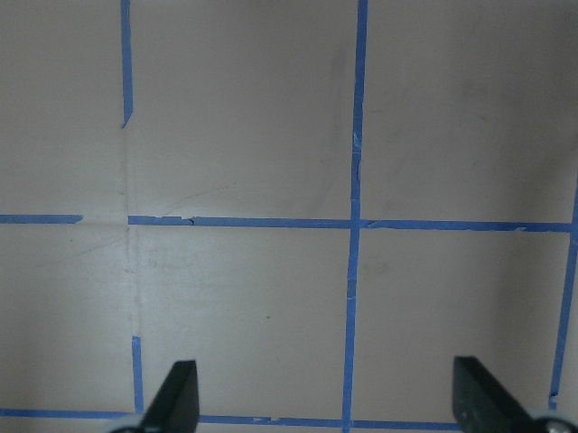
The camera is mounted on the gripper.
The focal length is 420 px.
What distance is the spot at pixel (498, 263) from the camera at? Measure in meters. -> about 0.460 meters
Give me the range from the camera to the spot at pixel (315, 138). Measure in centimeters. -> about 44.4 centimeters
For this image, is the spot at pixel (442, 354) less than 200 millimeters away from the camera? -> nope
